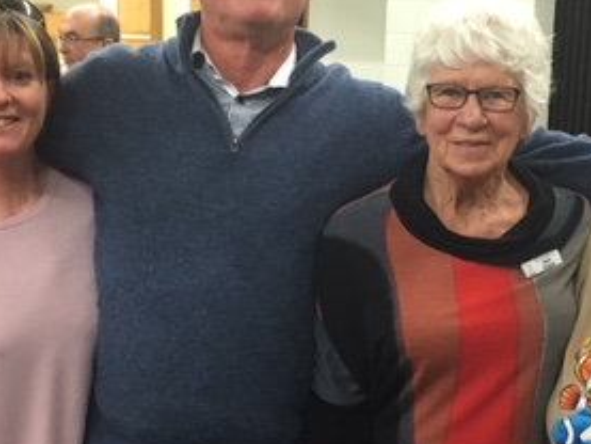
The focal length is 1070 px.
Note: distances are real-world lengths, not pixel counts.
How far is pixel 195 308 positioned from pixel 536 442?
0.56 meters

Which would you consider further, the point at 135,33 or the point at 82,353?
the point at 135,33

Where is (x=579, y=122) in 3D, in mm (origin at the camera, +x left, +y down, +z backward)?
(-1818, -635, -6785)

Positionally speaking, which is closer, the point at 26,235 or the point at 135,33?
the point at 26,235

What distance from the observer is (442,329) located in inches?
61.7

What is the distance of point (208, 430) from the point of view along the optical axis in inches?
64.9

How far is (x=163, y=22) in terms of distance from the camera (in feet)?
28.3

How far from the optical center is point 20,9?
1.74m

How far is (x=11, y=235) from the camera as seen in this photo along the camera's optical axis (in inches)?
66.8

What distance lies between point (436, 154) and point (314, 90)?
25 cm

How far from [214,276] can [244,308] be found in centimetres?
7

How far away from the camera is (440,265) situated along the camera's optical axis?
1594mm

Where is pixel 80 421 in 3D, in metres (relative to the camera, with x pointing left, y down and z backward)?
(0.35, 0.32, -1.73)

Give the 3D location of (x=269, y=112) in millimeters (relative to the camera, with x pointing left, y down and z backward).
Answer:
(39, -171, -1692)

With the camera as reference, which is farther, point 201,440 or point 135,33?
point 135,33

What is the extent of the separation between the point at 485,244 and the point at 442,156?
0.15 m

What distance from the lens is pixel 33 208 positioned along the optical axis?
5.67ft

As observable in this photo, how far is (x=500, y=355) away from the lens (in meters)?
1.57

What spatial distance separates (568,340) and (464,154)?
0.32 m

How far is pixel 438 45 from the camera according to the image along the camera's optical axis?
1.61 meters

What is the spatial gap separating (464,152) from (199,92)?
1.42ft
